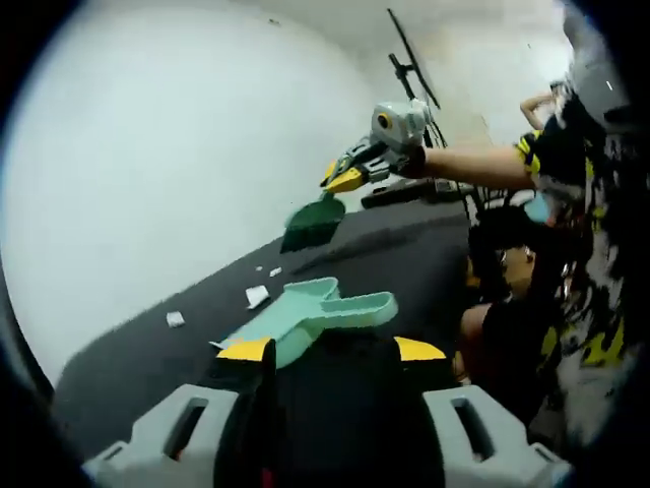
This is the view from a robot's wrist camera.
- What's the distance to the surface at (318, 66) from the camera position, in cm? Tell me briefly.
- 120.0 centimetres, roughly.
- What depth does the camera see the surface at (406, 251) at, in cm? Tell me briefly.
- Depth: 33.1 centimetres.
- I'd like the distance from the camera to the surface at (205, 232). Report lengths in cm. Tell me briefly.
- Roughly 63.9 centimetres.
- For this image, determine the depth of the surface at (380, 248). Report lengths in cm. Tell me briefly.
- Looks like 38.4 centimetres.
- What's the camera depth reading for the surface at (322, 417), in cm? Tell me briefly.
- 10.5 centimetres from the camera.
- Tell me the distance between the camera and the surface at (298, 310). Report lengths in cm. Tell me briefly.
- About 23.5 centimetres.
